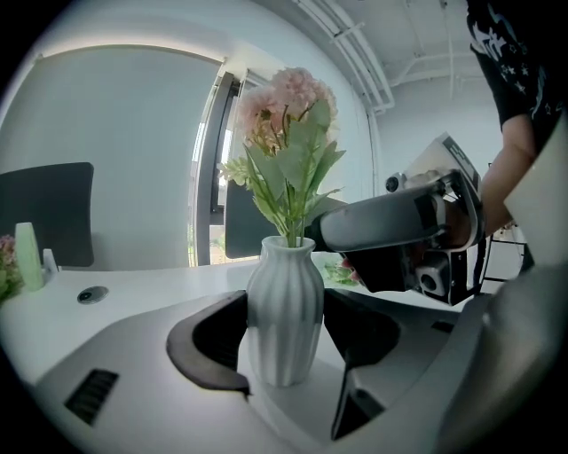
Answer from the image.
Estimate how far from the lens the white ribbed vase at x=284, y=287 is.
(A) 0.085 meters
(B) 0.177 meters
(A)
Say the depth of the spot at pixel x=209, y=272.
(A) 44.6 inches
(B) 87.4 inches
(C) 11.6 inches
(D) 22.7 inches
(C)
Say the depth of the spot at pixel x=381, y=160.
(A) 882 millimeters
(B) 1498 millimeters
(B)
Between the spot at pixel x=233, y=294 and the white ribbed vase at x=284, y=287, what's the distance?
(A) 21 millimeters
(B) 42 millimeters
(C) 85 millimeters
(B)
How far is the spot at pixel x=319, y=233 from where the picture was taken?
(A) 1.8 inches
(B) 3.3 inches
(B)
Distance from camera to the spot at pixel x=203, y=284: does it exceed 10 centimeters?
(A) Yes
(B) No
(A)
